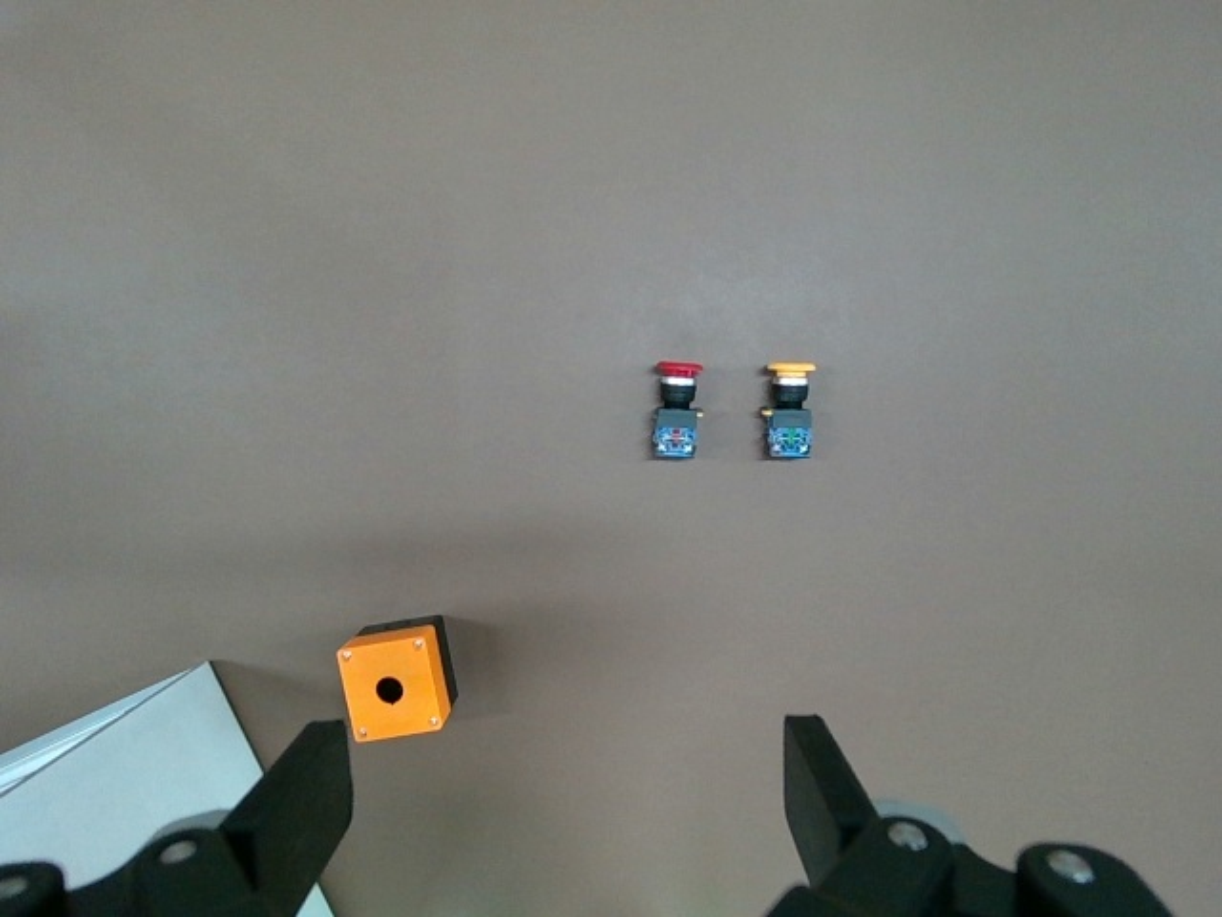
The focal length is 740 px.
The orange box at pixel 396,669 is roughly 8.4 centimeters across.
